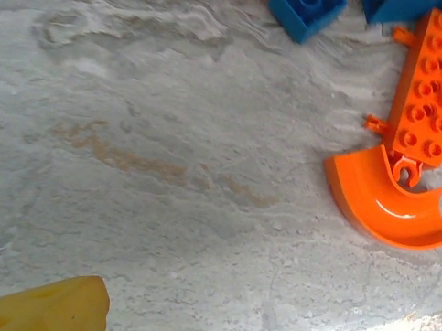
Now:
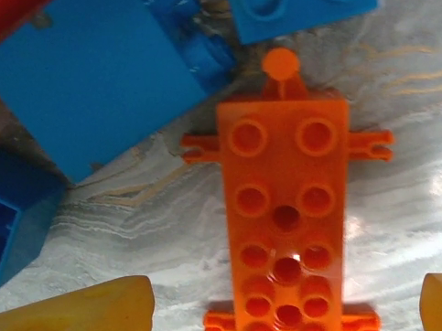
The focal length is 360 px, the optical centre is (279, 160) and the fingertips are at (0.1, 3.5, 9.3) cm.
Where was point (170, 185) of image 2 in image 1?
[375, 47]
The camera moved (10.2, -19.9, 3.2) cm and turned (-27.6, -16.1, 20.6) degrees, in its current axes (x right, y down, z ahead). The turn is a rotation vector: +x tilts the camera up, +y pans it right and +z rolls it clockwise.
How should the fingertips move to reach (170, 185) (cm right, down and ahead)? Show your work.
Same point in image 1: (375, 47)
Lens distortion: small
Corrected for the turn = (375, 47) rotated by (27.6, 16.1, -20.6) degrees = (445, -310)
Shift in y = -310 - 185 = -495 px
Pixels from centre = -310 - 160 = -470 px
Depth = (focal length * move down - pixels from centre * move ahead) / shift = (360 * (-19.9) - (-470) * 3.2) / (-495) = (-7164 - (-1504)) / (-495) = -5660 / (-495) = 11.4 cm
Right of the camera = (x - centre x) * depth / focal length = (170 - 279) * 11.4 / 360 = -3.5 cm
Down from the camera = (y - centre y) * depth / focal length = (185 - 160) * 11.4 / 360 = 0.8 cm
Offset = (right, down, depth) - fingertips = (-3.5, 0.8, 11.4) - (0.1, 3.5, 9.3) = (-3.6, -2.7, 2.1) cm
If I closed now, would that point be between the fingertips? no
